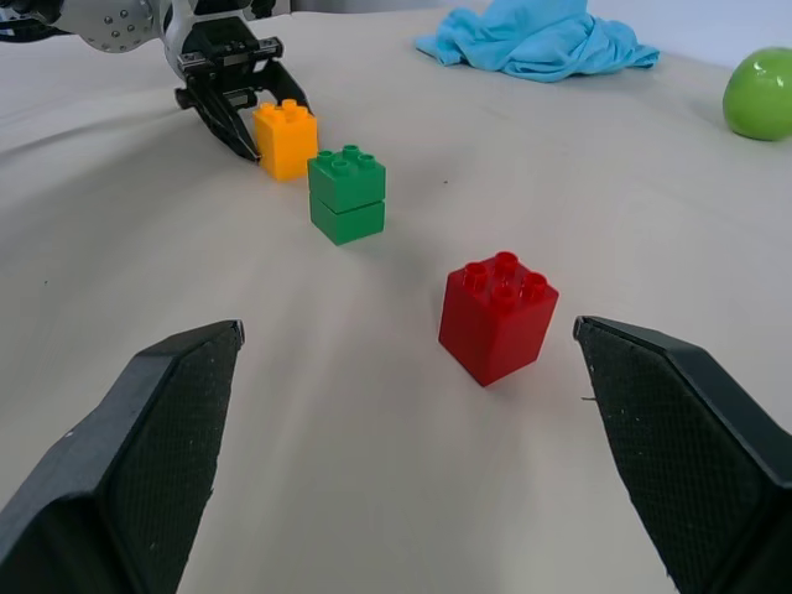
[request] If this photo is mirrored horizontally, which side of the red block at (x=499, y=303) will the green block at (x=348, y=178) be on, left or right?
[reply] Right
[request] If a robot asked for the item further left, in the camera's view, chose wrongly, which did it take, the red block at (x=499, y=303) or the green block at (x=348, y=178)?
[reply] The red block
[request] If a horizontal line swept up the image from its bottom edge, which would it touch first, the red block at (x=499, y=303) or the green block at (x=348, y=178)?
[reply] The red block
